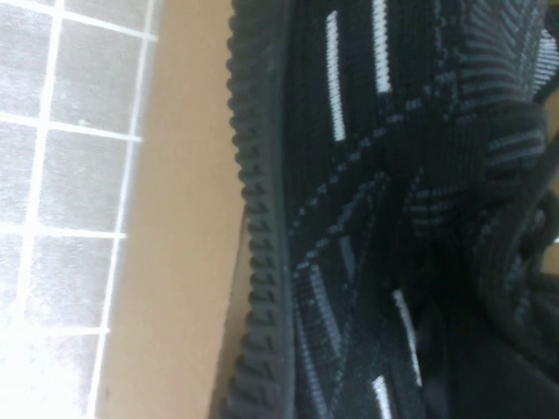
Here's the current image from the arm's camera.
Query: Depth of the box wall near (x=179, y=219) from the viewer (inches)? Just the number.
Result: 7.5
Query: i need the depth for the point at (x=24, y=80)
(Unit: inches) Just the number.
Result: 9.1
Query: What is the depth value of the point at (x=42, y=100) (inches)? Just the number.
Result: 9.3
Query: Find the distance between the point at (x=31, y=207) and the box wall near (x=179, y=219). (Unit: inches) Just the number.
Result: 3.6
